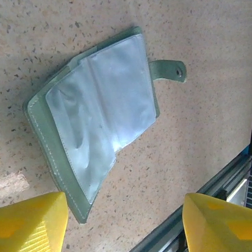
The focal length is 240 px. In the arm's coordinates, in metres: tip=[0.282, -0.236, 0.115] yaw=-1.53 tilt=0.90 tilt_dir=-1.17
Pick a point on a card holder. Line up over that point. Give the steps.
Card holder: pixel (97, 117)
Where the gripper would land: (8, 148)
Gap right in the image ≈ 0.068 m
Gap up in the image ≈ 0.012 m
Image right, in the arm's axes = (cos(yaw), sin(yaw)) = (cos(-1.53), sin(-1.53)) = (0.041, -0.999)
Image up, in the arm's axes = (-sin(yaw), cos(yaw)) = (0.999, 0.041)
Move = gap right * image right + gap up * image up = 0.068 * (0.041, -0.999) + 0.012 * (0.999, 0.041) = (0.015, -0.067) m
Goal = tip + move = (0.282, -0.236) + (0.015, -0.067) = (0.297, -0.303) m
Length of the move = sqrt(0.015^2 + (-0.067)^2) = 0.069 m
Lined up already (within 0.02 m)? 0.069 >= 0.02, so no
